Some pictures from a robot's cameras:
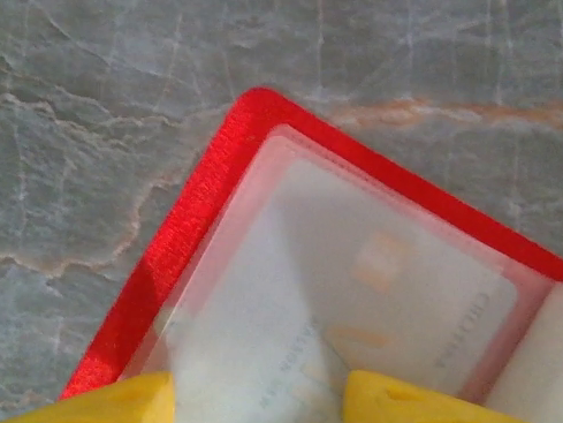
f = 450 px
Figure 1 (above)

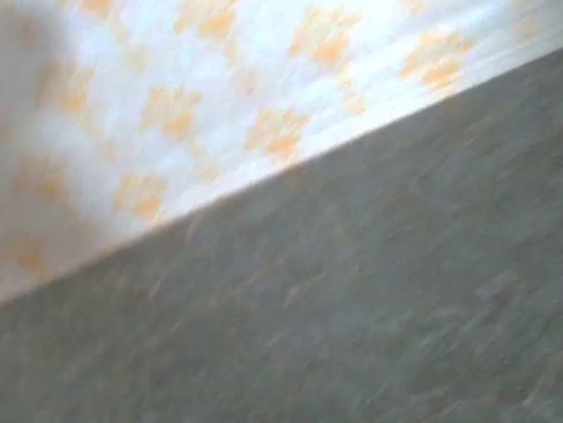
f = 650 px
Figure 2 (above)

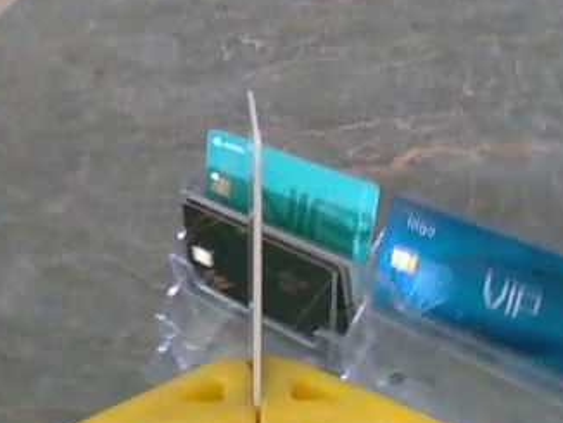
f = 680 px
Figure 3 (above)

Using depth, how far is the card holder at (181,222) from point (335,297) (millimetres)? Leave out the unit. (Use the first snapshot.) 36
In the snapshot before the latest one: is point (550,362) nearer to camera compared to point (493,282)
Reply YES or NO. YES
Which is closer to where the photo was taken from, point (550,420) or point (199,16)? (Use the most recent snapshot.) point (550,420)
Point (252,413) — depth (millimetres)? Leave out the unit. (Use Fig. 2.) 406
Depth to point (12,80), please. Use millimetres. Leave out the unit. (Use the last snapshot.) 576
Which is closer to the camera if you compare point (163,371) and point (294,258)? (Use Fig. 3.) point (294,258)
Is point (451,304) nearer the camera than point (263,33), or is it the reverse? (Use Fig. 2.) point (451,304)
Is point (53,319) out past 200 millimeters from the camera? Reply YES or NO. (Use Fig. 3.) YES
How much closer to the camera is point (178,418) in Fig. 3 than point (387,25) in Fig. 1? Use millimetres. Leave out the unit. 24
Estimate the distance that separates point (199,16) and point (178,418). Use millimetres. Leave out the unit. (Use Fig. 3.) 517
